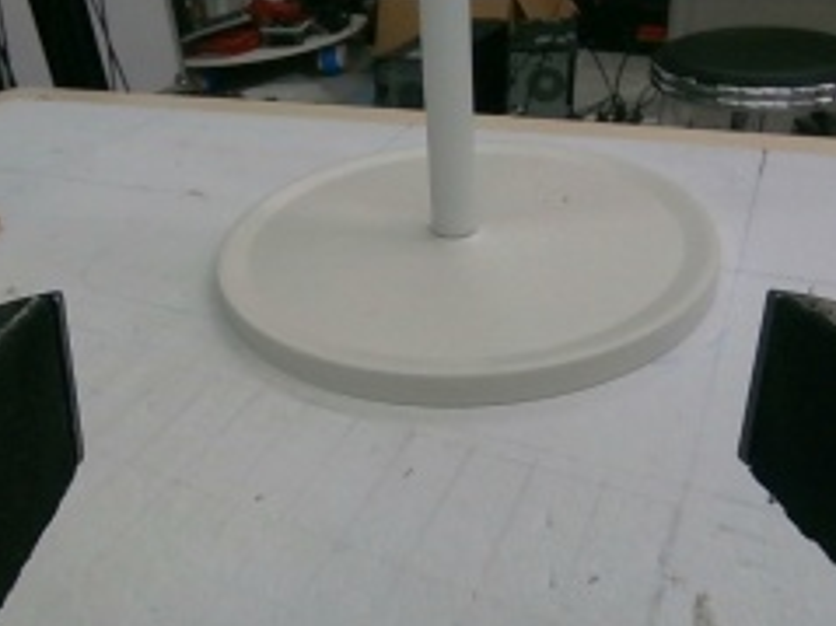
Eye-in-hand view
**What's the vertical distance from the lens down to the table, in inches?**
6.2

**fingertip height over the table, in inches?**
3.7

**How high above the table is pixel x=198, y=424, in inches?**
0.0

